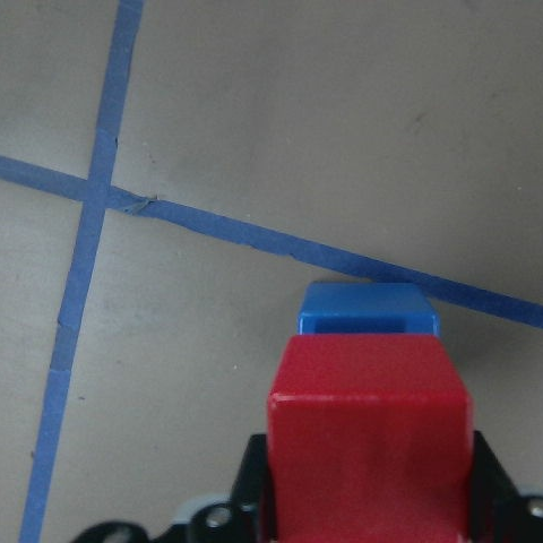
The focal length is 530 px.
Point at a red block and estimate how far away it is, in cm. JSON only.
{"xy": [371, 410], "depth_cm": 12.9}
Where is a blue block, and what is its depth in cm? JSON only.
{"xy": [336, 308], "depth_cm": 18.9}
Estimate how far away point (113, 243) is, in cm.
23.0
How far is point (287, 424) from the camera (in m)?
0.13
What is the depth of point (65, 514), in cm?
25.6
